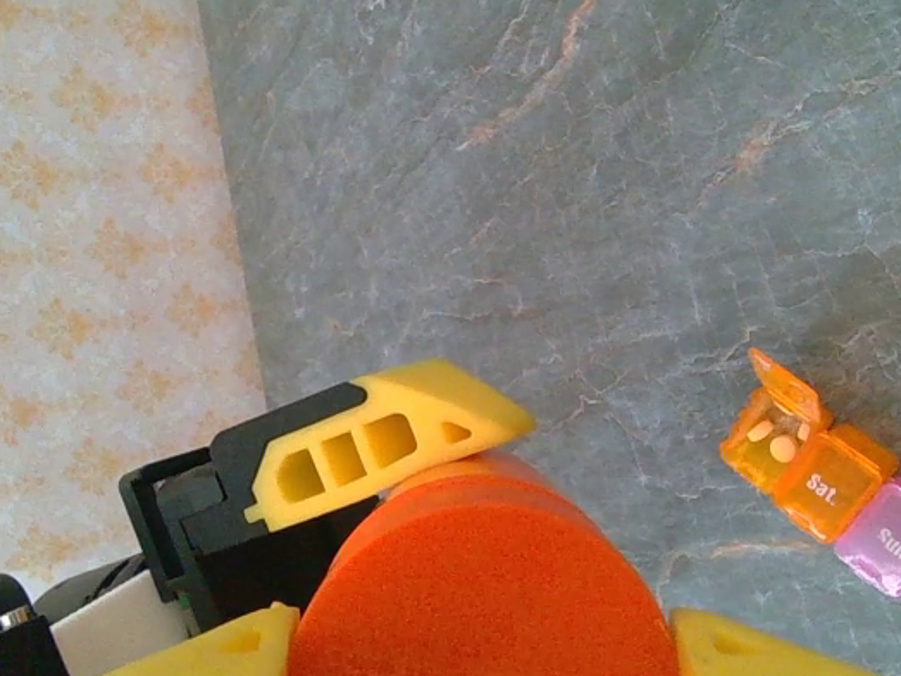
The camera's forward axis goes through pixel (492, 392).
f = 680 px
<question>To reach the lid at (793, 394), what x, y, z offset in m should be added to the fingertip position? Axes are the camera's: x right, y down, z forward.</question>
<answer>0.107, -0.035, 0.146</answer>
